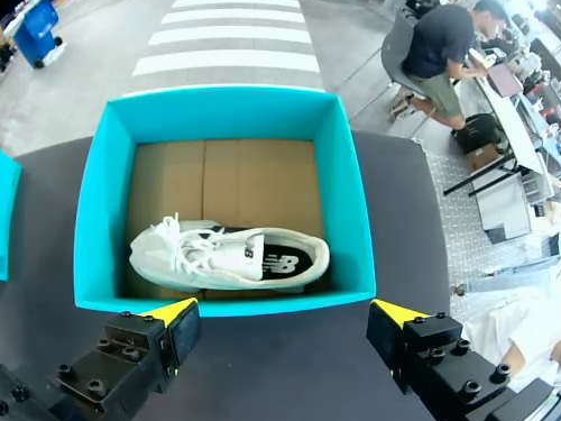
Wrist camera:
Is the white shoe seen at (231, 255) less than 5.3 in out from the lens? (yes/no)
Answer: no
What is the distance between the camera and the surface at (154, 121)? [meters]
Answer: 0.343 m
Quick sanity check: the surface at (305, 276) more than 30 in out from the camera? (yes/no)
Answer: no
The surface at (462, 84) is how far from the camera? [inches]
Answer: 85.1 in
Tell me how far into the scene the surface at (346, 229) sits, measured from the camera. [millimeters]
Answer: 333 mm
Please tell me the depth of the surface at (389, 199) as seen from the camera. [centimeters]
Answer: 46.4 cm
